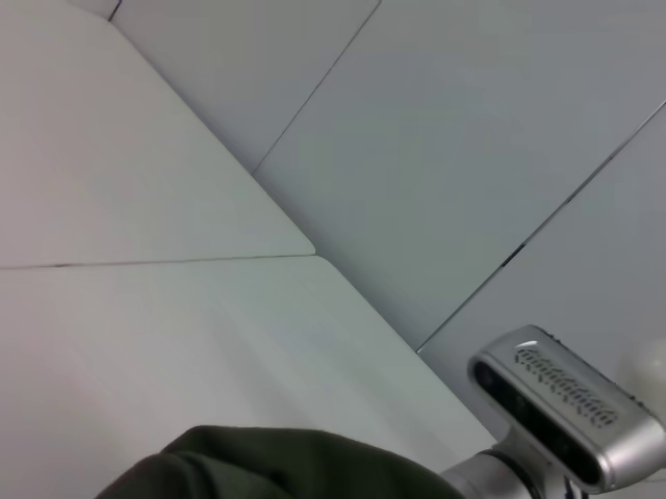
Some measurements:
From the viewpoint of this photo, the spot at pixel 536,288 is 87 cm away.
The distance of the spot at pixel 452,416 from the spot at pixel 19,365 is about 55 cm.
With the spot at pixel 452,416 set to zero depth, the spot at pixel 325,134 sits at 18 cm.
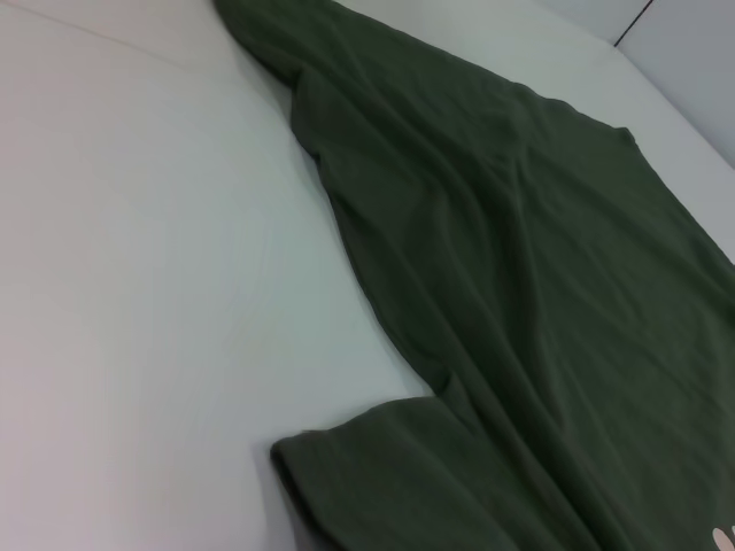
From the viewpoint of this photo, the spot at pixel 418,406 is 29 cm away.
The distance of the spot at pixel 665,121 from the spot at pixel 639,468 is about 78 cm.
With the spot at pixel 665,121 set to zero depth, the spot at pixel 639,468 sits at -65 cm.
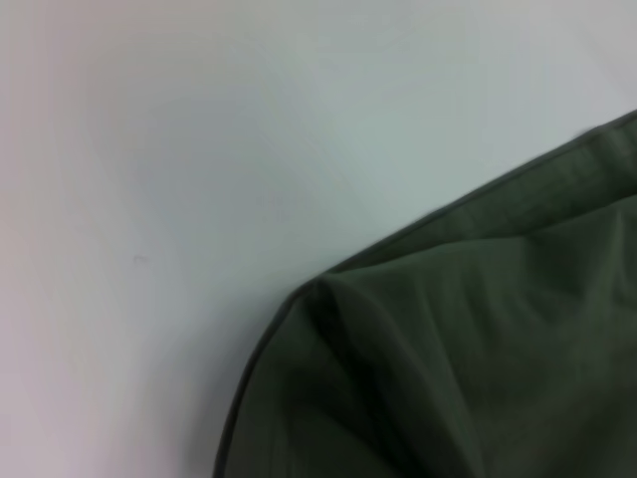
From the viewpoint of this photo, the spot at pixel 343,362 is 23 cm away.
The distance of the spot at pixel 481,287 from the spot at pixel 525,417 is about 6 cm.
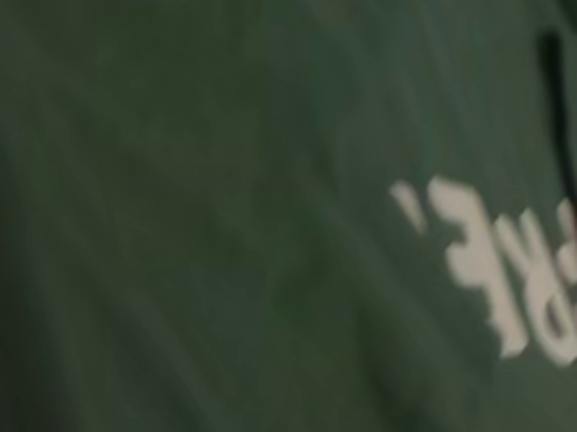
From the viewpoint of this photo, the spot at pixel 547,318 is 41 cm away.
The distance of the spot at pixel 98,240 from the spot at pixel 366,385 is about 9 cm.
